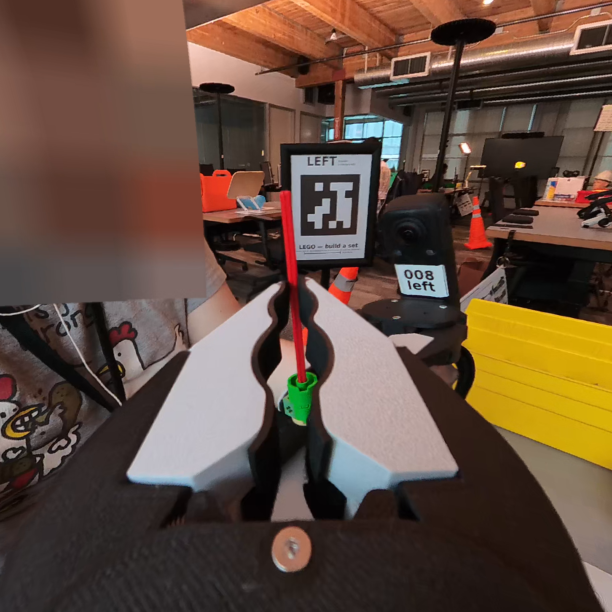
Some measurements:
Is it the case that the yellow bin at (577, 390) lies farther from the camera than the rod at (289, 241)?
yep

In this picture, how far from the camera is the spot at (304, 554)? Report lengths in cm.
About 5.0cm.

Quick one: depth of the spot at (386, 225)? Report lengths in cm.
Its depth is about 26.0cm.

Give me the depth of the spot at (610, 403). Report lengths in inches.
Somewhere near 14.1in.

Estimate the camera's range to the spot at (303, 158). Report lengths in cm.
82.8cm from the camera.

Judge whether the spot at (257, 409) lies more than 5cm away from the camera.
yep

